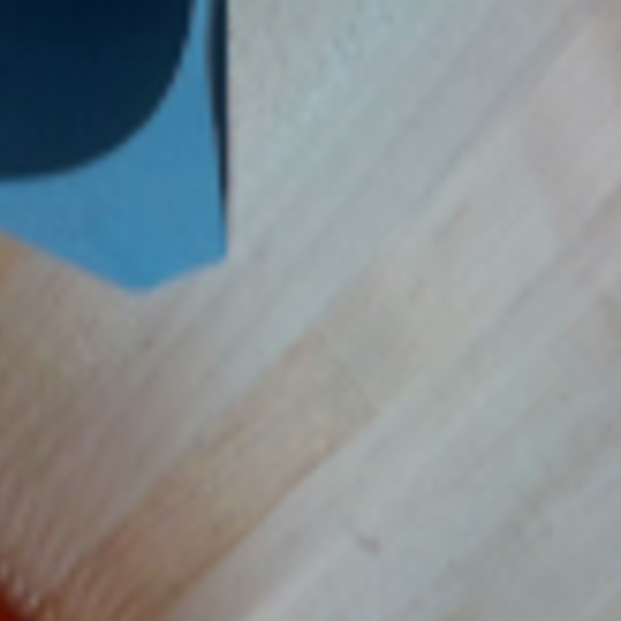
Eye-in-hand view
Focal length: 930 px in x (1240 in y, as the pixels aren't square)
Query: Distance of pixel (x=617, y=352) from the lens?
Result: It's 29.1 cm away.
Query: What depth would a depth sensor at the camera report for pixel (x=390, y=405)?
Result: It's roughly 31.0 cm from the lens.
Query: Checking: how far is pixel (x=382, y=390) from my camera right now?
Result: I'd estimate 30.8 cm.
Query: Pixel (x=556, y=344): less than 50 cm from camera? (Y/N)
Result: Y.
